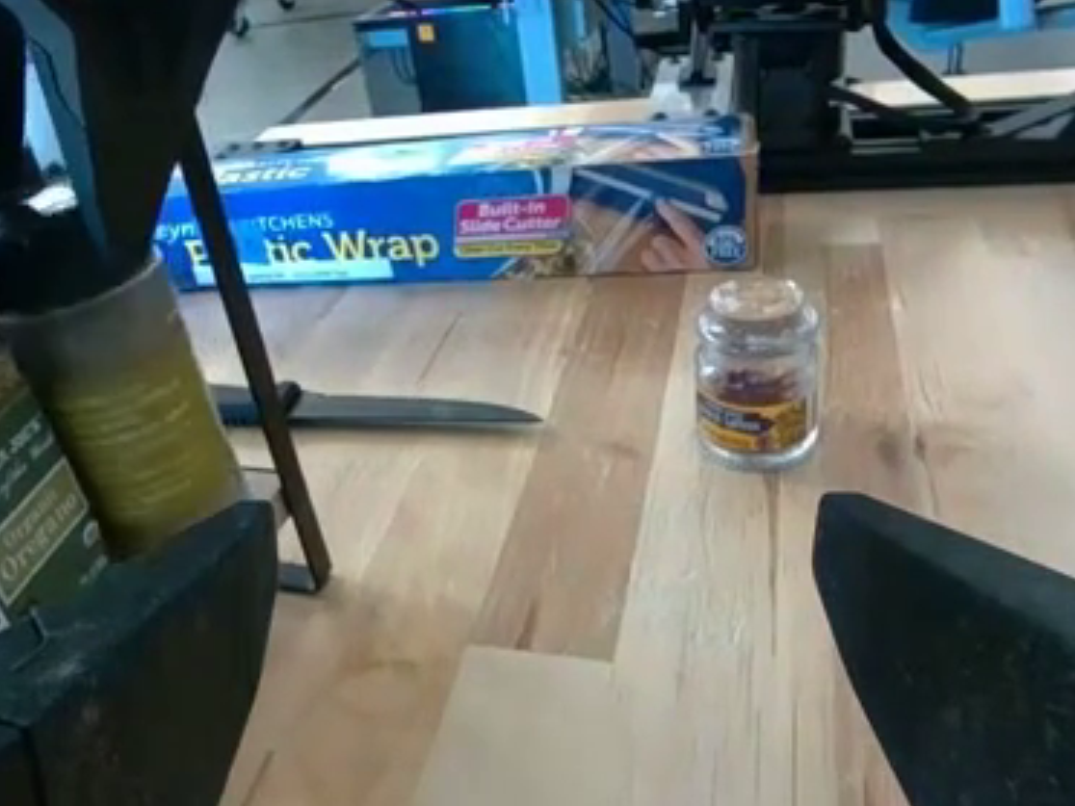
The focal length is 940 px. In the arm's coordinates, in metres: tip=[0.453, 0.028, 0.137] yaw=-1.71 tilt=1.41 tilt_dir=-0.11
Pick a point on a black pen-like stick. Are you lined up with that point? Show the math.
Black pen-like stick: at (374, 411)
Spot straight below the gripper: below the picture
Offset right in the picture ≈ -0.063 m
Offset up in the picture ≈ 0.249 m
Picture right, in the arm's axes = (cos(yaw), sin(yaw)) = (cos(-1.71), sin(-1.71)) = (-0.139, -0.990)
Picture up, in the arm's axes = (-sin(yaw), cos(yaw)) = (0.990, -0.139)
Move = offset right × picture right + offset up × picture up = -0.063 × (-0.139, -0.990) + 0.249 × (0.990, -0.139) = (0.255, 0.028) m
Goal = tip + move = (0.453, 0.028) + (0.255, 0.028) = (0.708, 0.056) m
Length of the move = √(0.255² + 0.028²) = 0.257 m
Lined up (within 0.02 m)? 0.257 ≥ 0.02, so no
